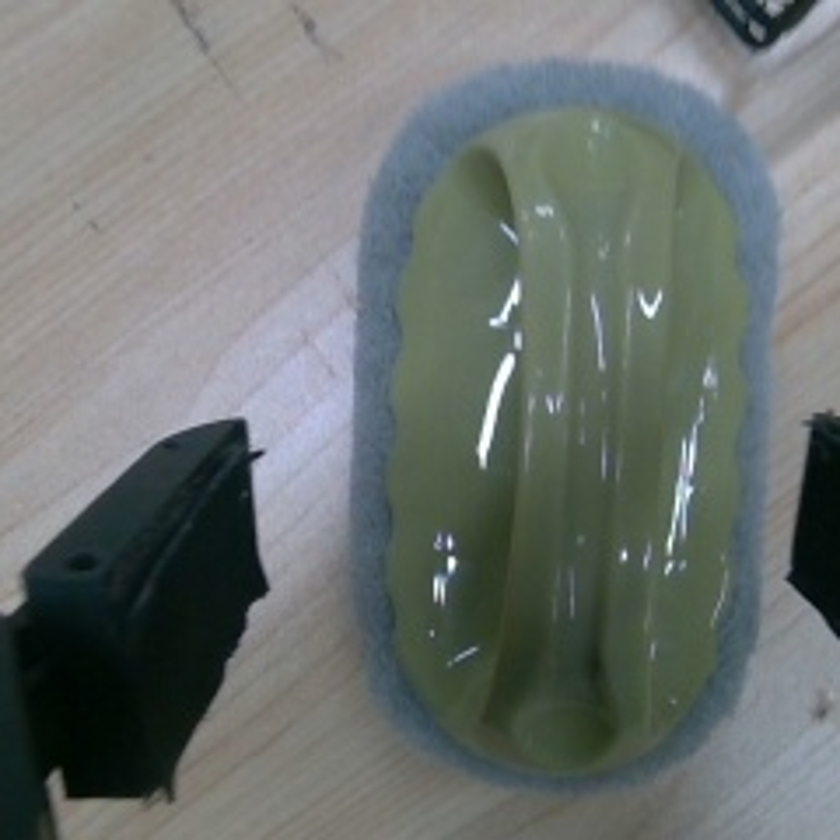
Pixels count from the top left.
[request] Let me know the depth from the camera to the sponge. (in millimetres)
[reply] 120
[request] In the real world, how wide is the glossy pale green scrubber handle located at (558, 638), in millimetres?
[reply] 55
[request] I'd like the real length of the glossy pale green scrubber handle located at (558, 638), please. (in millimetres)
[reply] 104
